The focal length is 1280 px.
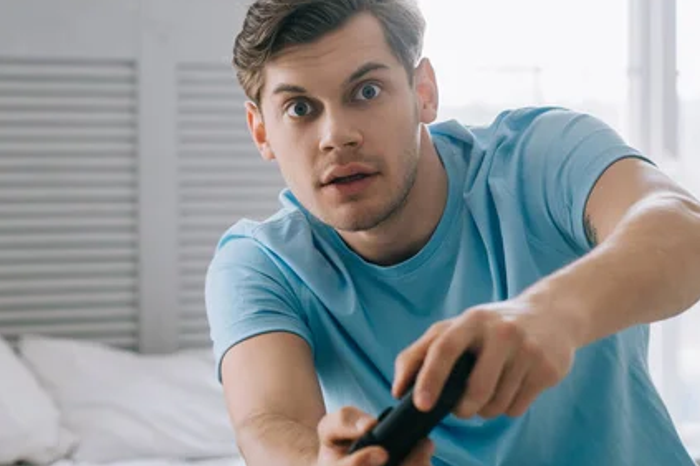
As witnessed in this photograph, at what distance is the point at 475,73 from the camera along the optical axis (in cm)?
343

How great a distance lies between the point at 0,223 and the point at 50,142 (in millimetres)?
218

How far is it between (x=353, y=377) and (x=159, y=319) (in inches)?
63.9

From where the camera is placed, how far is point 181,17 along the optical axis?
305 cm

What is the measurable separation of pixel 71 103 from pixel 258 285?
1.64m

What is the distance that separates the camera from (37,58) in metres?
2.95

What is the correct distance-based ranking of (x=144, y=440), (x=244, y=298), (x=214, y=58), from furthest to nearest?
(x=214, y=58)
(x=144, y=440)
(x=244, y=298)

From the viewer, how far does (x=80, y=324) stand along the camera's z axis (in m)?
2.98

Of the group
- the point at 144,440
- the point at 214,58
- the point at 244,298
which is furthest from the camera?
the point at 214,58

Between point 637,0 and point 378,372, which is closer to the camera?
point 378,372

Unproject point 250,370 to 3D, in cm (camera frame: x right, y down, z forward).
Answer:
(-10, 14, 134)

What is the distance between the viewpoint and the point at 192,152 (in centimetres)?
307

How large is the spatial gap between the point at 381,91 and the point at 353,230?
0.55ft

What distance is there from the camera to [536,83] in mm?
3487

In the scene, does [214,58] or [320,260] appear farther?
[214,58]

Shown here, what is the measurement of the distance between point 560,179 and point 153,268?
69.9 inches

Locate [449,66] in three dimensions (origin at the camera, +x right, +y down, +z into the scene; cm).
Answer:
(26, -44, 340)

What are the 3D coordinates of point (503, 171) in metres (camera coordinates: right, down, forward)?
(0.18, -0.07, 1.49)

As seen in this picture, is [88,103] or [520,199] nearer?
[520,199]

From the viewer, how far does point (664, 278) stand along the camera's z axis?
42.1 inches

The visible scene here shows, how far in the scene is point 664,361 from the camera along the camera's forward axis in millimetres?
3469

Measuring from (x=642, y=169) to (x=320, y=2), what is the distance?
434 mm

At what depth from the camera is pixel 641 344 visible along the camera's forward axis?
147 centimetres
